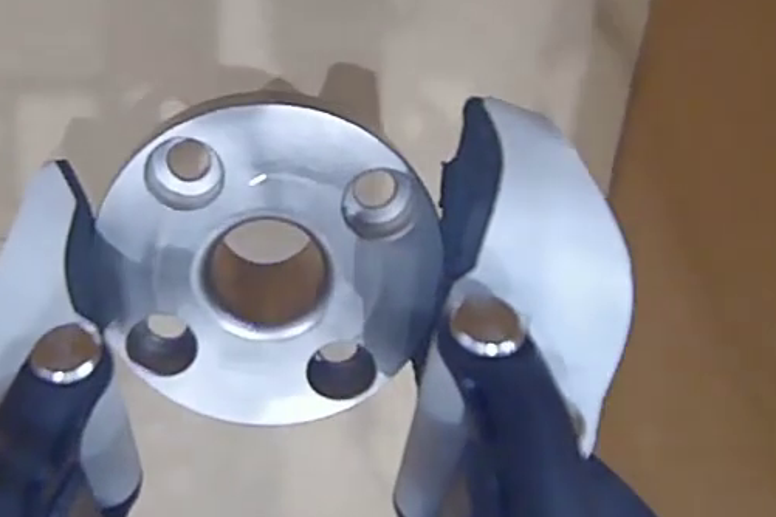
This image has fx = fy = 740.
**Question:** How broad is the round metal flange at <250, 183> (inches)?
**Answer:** About 1.9 in

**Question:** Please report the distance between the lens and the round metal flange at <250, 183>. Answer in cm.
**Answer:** About 10.8 cm

